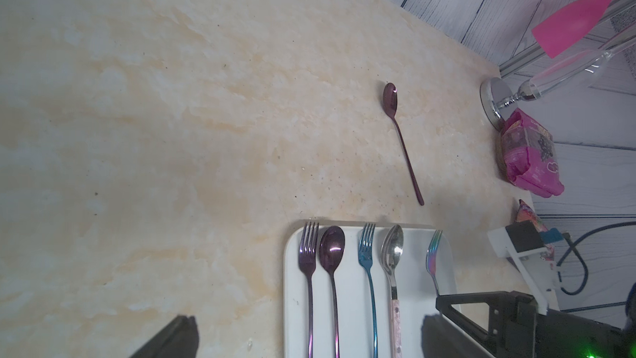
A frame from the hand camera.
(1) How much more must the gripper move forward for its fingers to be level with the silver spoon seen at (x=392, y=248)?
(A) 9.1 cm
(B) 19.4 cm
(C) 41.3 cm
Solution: B
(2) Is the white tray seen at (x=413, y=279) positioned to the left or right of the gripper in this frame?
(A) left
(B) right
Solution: B
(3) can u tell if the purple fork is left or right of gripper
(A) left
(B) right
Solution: B
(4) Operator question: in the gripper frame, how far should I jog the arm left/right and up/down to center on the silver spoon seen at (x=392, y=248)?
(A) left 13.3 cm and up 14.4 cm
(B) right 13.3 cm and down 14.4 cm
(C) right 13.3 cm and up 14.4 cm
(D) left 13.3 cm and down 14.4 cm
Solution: B
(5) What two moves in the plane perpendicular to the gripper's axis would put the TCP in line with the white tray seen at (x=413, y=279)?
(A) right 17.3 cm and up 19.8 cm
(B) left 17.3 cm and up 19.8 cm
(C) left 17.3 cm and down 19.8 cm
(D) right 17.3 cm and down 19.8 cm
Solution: D
